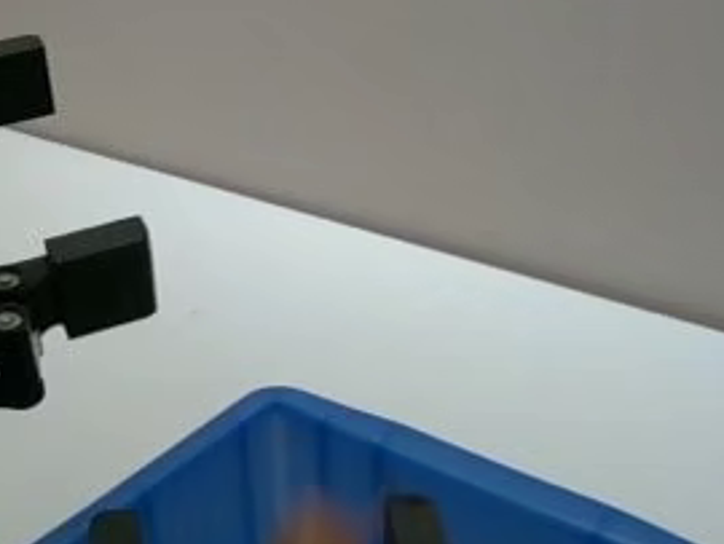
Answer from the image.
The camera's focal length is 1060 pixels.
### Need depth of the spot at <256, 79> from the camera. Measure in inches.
26.1 inches.

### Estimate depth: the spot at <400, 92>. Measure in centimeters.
61.2 centimeters.

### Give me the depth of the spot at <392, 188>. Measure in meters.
0.643 meters.

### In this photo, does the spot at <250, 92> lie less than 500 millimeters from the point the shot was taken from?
No.

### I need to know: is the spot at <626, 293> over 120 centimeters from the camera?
No.

